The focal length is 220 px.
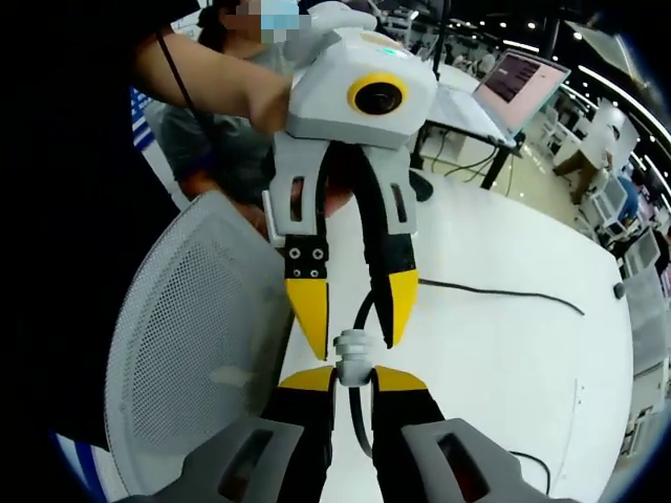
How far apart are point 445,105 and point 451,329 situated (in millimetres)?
483

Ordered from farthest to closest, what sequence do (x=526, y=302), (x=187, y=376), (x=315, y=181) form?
(x=526, y=302) → (x=187, y=376) → (x=315, y=181)

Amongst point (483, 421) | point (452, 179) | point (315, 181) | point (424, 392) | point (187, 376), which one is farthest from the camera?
point (452, 179)

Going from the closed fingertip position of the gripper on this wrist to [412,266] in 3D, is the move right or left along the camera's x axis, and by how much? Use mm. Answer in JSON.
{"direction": "right", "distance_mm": 38}

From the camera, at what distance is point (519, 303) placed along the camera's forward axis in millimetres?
306

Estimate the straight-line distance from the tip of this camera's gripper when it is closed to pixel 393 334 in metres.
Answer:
0.031

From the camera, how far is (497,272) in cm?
33.6

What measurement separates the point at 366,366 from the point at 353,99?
0.133 m

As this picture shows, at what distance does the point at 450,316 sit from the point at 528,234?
0.335 m

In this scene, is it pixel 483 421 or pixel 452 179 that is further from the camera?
pixel 452 179

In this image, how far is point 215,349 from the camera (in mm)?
229

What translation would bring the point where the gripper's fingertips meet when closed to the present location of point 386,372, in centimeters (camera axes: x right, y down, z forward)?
(1.6, -0.7, -2.8)

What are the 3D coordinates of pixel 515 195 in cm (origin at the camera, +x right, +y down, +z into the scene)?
(168.9, -64.6, 165.8)

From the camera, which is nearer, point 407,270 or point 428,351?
point 407,270

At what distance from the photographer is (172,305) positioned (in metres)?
0.184

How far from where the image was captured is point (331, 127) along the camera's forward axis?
0.337ft

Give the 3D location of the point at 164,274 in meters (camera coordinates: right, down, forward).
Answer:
(-0.187, 0.014, 0.172)

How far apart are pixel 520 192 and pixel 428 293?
7.622 feet

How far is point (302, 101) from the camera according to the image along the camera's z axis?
3.25 inches

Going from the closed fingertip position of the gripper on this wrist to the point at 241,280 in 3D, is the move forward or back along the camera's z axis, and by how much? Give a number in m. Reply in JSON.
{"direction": "forward", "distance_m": 0.137}

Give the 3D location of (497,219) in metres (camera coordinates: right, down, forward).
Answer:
(0.340, -0.091, 0.405)

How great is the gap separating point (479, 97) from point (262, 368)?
0.808m

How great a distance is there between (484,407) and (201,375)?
38.8 centimetres

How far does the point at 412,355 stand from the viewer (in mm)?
267

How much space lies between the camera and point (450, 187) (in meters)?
0.443

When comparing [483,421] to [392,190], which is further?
[483,421]

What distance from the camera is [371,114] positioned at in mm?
92
